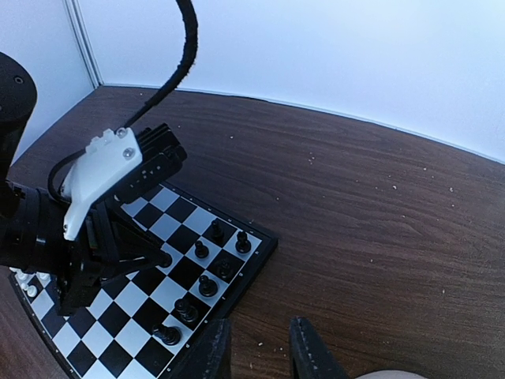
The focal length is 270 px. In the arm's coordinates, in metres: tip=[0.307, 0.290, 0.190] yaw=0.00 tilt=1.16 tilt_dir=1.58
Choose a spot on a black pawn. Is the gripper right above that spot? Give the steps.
Black pawn: pixel (242, 245)
Going straight down, the gripper lands at: (269, 367)
Error right in the image ≈ -0.026 m
Error up in the image ≈ 0.132 m
Image right, in the arm's axes = (cos(yaw), sin(yaw)) = (cos(0.00), sin(0.00)) = (1.000, 0.000)
Image up, in the arm's axes = (-sin(yaw), cos(yaw)) = (0.000, 1.000)
Move = error right · image right + error up · image up = -0.026 · (1.000, 0.000) + 0.132 · (0.000, 1.000) = (-0.026, 0.132) m
Goal = tip + move = (0.307, 0.290) + (-0.026, 0.132) = (0.281, 0.422) m
Length of the move = √((-0.026)² + 0.132²) = 0.135 m
Lined up (within 0.02 m)? 0.135 ≥ 0.02, so no
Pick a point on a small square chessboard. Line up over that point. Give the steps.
Small square chessboard: pixel (106, 341)
Going straight down, the gripper lands at: (269, 367)
Error right in the image ≈ -0.172 m
Error up in the image ≈ 0.010 m
Image right, in the arm's axes = (cos(yaw), sin(yaw)) = (cos(0.00), sin(0.00)) = (1.000, 0.000)
Image up, in the arm's axes = (-sin(yaw), cos(yaw)) = (0.000, 1.000)
Move = error right · image right + error up · image up = -0.172 · (1.000, 0.000) + 0.010 · (0.000, 1.000) = (-0.172, 0.010) m
Goal = tip + move = (0.307, 0.290) + (-0.172, 0.010) = (0.135, 0.300) m
Length of the move = √((-0.172)² + 0.010²) = 0.172 m
Lined up before moving (within 0.02 m)? 0.172 ≥ 0.02, so no
